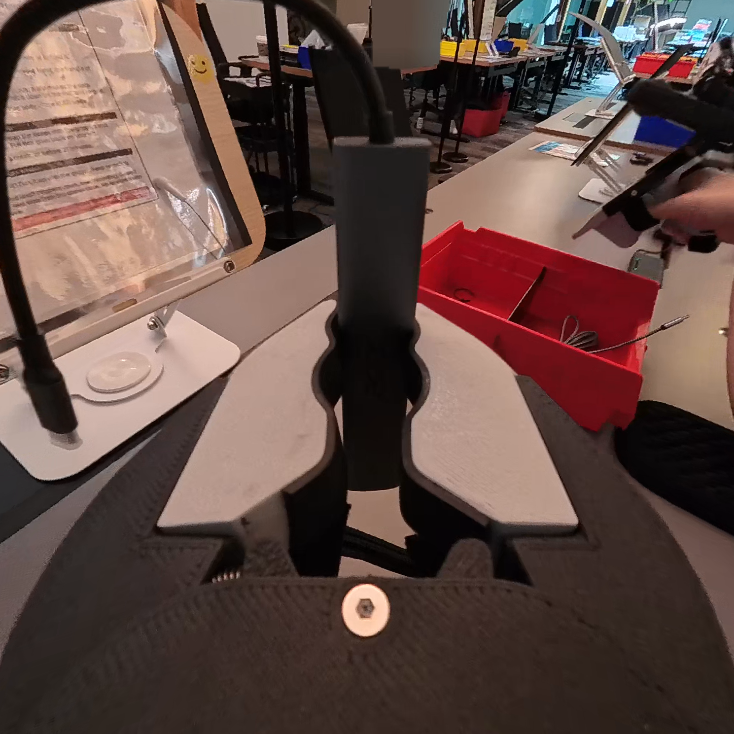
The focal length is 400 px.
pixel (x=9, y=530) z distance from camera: 34.1 cm
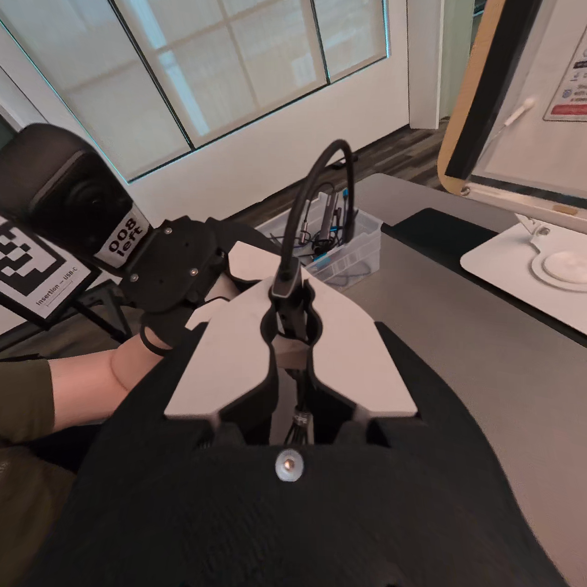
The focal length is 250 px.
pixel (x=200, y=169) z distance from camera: 248.4 cm
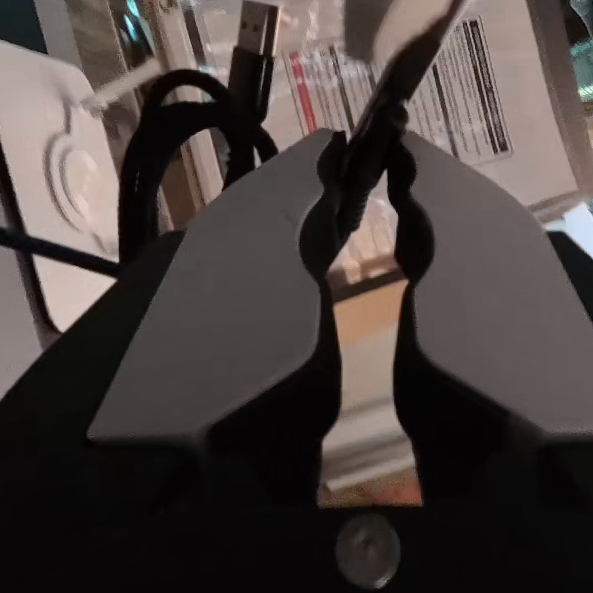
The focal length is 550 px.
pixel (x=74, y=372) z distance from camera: 8.0 cm
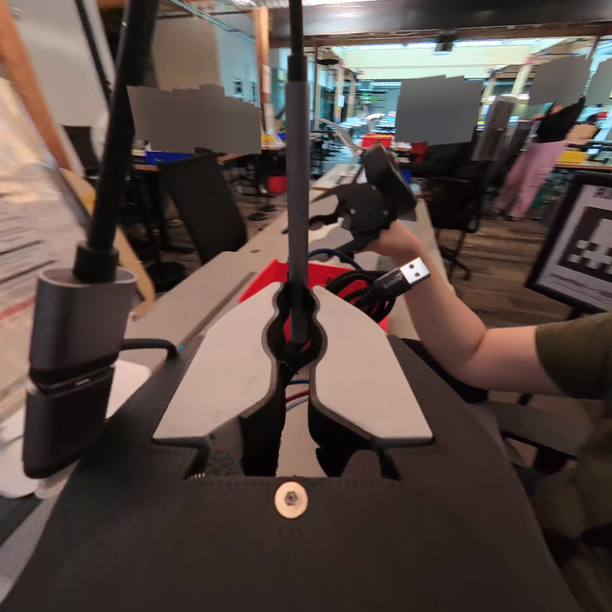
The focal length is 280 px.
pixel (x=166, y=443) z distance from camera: 6.3 cm
